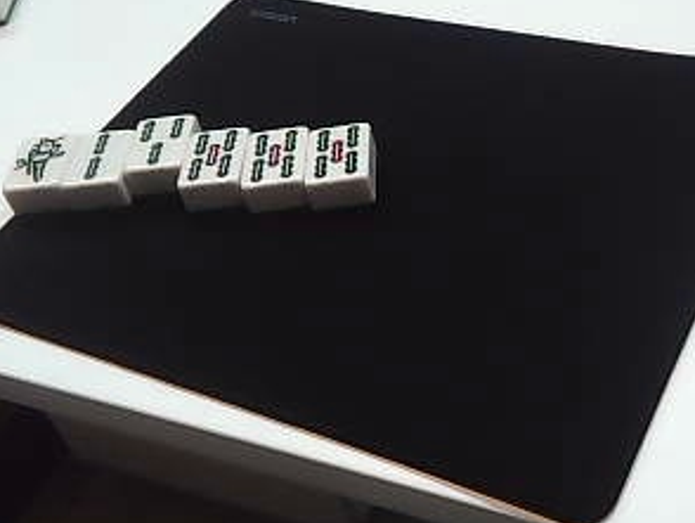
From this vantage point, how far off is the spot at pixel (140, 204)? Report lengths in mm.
585 mm
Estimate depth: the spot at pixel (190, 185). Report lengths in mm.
554 mm
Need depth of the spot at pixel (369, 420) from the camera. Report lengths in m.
0.45 m
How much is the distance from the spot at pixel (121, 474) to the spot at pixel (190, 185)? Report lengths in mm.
1039 mm
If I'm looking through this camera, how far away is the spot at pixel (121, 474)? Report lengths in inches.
60 in
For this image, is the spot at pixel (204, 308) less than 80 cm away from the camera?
yep
